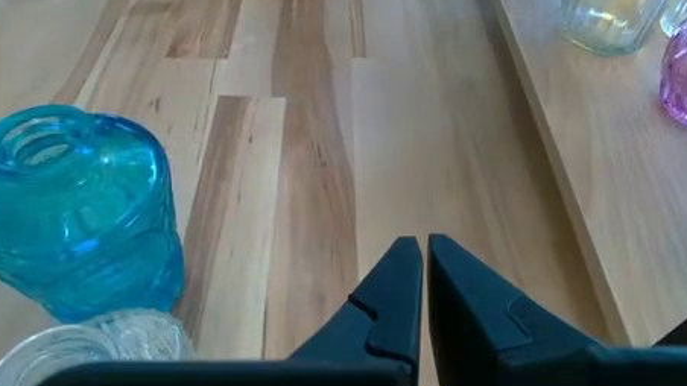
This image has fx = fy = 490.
> Which is closest to the camera between the point at [365, 120] and the point at [487, 292]?
The closer one is the point at [487, 292].
> How far from the camera would you say the point at [280, 111] is? Roughly is fine.
Somewhere near 32 cm.
> Can you estimate how far the point at [180, 94] is from the point at [487, 292]? Roughly is fine.
Estimated: 30 cm.
> How far does the point at [180, 94] lie from the point of view of this shot? Roughly is fine.
I'd estimate 33 cm.
> I'd like to know which is nearer the camera: the point at [215, 228] or the point at [471, 126].
The point at [215, 228], I think.
> Report the depth value at the point at [319, 344]. Roughly is fine.
About 6 cm from the camera.
> What's the 3D distance the point at [319, 344] to the point at [280, 111]? Roughly is fine.
About 27 cm, straight-line.
> For the log: distance between the point at [471, 126] and the point at [365, 120]? Roughly is fine.
Somewhere around 7 cm.
